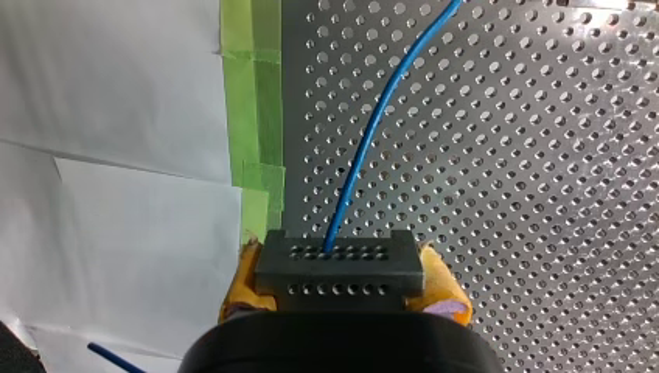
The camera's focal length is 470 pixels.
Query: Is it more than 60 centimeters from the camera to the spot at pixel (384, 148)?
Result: Nope.
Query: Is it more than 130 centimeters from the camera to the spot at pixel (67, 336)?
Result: Nope.
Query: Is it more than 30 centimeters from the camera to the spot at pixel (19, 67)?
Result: Yep.
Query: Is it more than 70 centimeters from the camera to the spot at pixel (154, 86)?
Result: Nope.
